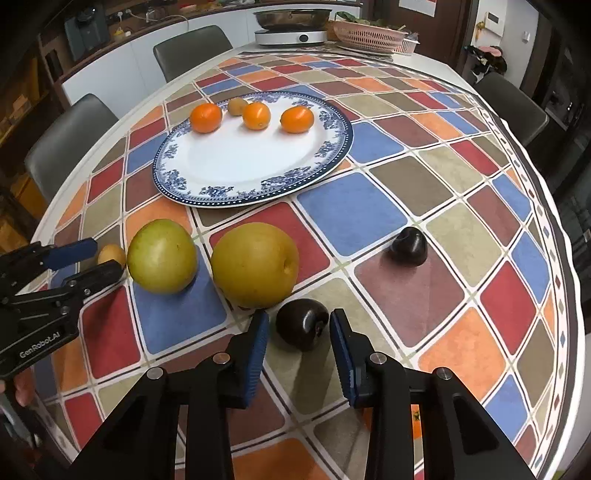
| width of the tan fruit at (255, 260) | 1.8 in |
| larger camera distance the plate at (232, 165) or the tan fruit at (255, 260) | the plate |
